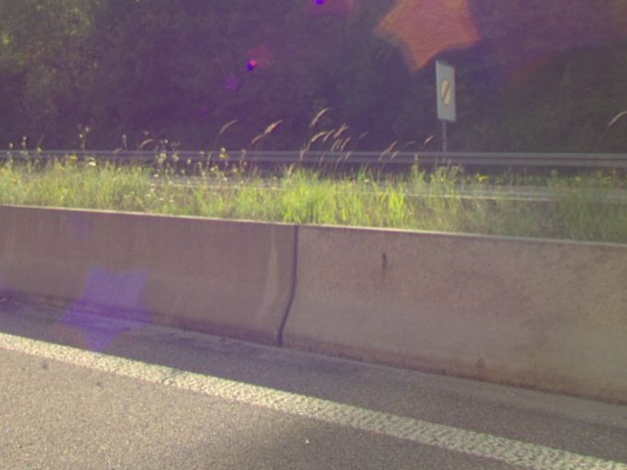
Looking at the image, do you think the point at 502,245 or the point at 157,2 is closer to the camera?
the point at 502,245

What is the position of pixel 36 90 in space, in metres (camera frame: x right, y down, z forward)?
(-11.89, -5.99, 38.09)

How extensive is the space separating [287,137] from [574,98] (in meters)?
9.51

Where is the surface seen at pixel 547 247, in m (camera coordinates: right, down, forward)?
(1.36, 0.05, 5.83)

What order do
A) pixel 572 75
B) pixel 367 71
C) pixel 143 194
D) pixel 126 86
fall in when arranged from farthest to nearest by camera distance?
pixel 126 86
pixel 367 71
pixel 572 75
pixel 143 194

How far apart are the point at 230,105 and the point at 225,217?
25041 mm

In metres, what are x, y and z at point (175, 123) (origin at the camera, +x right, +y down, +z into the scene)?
(-5.49, -4.31, 36.39)

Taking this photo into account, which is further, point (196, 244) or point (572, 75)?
point (572, 75)

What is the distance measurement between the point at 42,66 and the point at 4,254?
31.7 m

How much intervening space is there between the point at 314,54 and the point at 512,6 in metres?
7.02

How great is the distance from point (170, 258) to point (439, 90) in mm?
22969

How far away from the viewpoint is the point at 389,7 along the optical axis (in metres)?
27.9

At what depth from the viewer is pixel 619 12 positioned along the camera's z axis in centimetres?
2496

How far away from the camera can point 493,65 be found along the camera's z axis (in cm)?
2788

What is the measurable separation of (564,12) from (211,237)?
72.0 ft

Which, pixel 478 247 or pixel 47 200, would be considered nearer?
pixel 478 247

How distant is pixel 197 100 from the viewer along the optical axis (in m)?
33.8

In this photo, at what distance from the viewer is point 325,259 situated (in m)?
6.61

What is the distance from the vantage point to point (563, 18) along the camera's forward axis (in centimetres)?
2644

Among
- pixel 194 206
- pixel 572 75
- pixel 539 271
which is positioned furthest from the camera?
pixel 572 75

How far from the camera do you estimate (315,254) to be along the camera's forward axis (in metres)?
6.68

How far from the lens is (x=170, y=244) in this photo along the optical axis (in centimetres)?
734

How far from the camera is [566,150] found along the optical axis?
2800 cm
